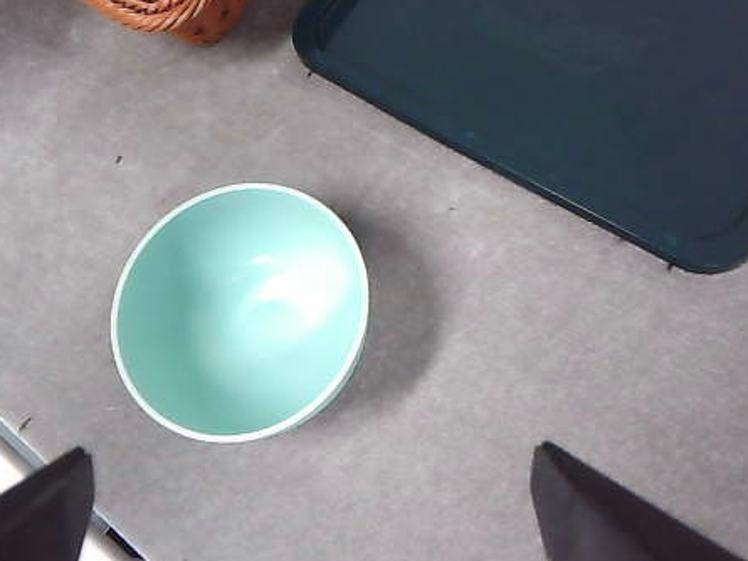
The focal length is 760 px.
Suppose the image is mirrored so that its left and right trade places. Is the dark teal rectangular plastic tray @ (632,62) then on the left or right side?

left

To push the dark teal rectangular plastic tray @ (632,62) off the nearer of the photo's left and right edges, which side of it do I poke, right or left?

left

Is the bowl @ (241,303)'s pixel x-coordinate greater than half the image width?

no

